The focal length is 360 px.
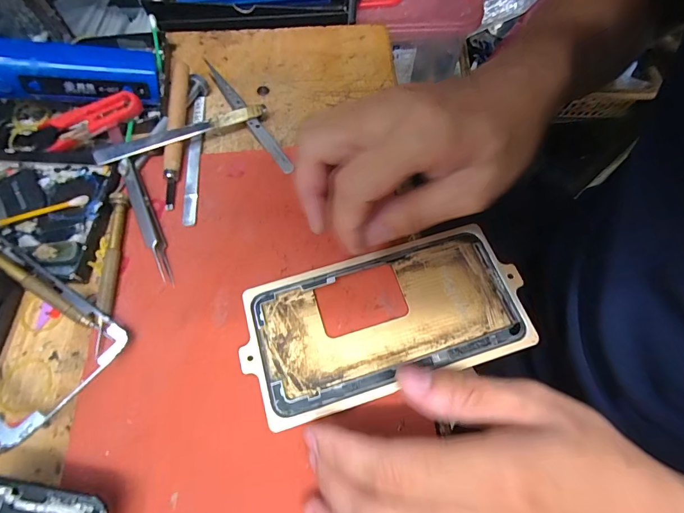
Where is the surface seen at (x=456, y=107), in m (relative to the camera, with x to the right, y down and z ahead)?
(0.054, -0.070, 0.169)

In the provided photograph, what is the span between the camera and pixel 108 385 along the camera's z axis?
0.210m

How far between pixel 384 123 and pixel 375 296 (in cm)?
10.8

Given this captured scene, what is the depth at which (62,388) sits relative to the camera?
0.709 ft

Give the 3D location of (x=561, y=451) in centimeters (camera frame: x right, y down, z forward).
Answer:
(9.0, 8.0, 14.7)

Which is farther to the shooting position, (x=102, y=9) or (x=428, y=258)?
(x=102, y=9)

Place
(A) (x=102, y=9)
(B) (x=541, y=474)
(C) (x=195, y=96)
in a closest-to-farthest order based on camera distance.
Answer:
(B) (x=541, y=474), (C) (x=195, y=96), (A) (x=102, y=9)

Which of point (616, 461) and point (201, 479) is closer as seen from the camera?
point (616, 461)

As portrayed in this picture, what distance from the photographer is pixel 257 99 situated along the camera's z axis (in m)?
0.312

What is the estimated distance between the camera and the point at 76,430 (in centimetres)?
20.1

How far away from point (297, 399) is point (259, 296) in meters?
0.066

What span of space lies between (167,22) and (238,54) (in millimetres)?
80

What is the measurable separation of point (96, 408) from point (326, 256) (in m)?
0.160

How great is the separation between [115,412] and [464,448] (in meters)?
0.188

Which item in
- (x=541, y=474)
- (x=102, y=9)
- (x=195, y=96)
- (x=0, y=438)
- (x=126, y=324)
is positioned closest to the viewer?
(x=541, y=474)

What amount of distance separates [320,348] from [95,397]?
0.433ft

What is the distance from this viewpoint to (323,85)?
1.042ft

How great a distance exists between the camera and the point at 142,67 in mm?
278

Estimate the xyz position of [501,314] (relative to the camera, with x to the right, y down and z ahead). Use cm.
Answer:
(9.9, 3.6, 22.5)

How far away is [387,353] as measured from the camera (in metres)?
0.217

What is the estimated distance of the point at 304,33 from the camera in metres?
0.345

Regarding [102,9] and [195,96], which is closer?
[195,96]

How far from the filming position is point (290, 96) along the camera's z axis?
31.3 centimetres
